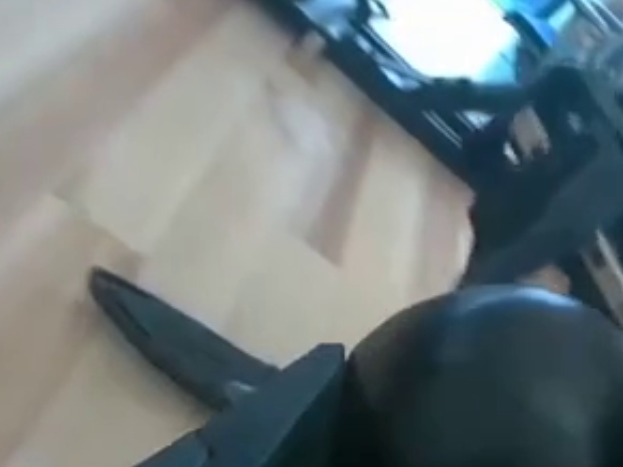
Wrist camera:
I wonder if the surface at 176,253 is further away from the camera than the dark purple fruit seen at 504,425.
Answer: Yes
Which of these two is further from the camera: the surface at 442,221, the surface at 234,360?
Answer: The surface at 442,221
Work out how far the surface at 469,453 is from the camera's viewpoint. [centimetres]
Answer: Roughly 8.0 cm
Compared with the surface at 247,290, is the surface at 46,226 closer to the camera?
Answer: Yes
